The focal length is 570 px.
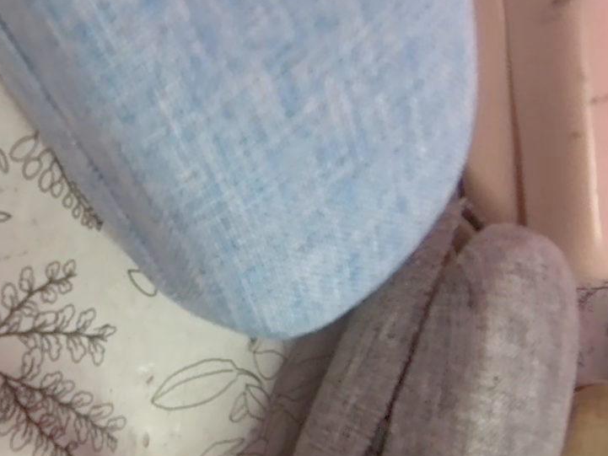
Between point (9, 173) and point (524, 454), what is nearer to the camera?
point (9, 173)

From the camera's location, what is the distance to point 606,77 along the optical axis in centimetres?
13.4

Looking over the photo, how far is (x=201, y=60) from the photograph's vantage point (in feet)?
0.21

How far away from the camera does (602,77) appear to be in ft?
0.44

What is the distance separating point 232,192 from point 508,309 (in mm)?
59

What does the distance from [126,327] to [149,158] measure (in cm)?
4.1

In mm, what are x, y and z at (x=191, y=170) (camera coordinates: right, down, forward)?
(-13, -6, 67)

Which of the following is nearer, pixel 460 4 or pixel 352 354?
pixel 460 4

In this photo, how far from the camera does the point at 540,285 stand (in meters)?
0.11

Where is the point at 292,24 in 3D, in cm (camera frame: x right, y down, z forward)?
(-0.2, -2.2, 7.0)

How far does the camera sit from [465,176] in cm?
15.6

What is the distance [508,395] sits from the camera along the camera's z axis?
0.342 feet

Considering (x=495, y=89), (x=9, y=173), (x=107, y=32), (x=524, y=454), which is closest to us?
(x=107, y=32)

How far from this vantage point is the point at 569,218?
0.14m

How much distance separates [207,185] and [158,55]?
0.02 meters

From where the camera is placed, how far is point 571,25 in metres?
0.13

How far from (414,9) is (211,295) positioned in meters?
0.04
